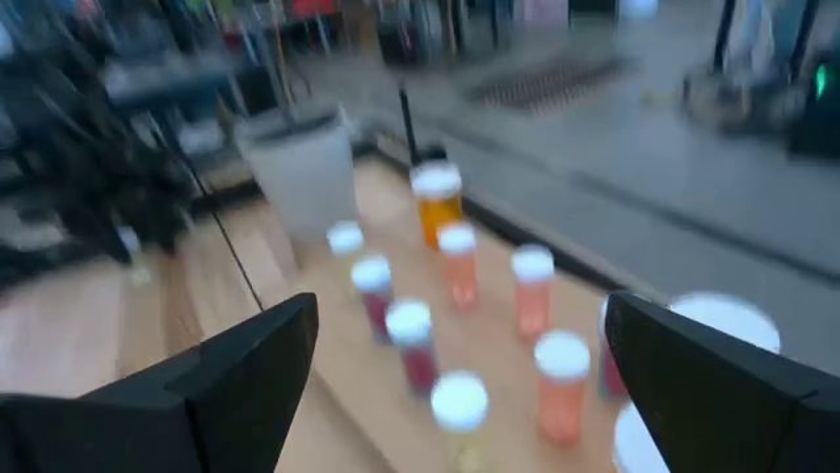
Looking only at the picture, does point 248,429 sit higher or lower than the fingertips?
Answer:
lower
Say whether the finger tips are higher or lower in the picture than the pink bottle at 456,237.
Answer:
lower
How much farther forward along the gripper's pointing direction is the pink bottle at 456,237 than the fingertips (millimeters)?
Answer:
200 mm
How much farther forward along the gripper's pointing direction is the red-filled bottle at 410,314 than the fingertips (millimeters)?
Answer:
125 mm
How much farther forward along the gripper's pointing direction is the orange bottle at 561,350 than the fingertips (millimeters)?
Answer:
87 mm
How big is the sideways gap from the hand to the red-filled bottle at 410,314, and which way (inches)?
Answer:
0.7 in to the left
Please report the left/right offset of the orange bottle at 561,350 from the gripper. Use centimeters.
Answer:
5.9 cm to the right
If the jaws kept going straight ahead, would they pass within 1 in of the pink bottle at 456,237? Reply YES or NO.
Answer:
NO
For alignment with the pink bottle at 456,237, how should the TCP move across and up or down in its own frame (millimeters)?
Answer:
13 mm to the right, 54 mm down
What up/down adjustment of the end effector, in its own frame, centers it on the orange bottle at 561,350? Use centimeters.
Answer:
7.3 cm down
